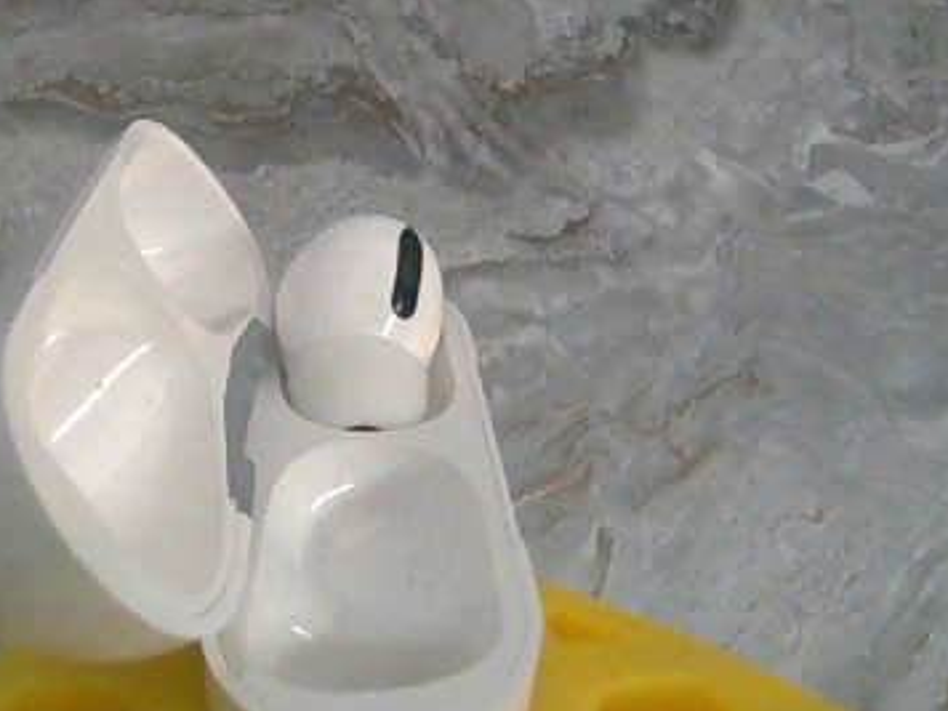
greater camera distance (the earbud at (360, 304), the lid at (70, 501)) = earbud
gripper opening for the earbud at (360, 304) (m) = 0.013
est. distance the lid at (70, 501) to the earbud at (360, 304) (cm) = 2.9
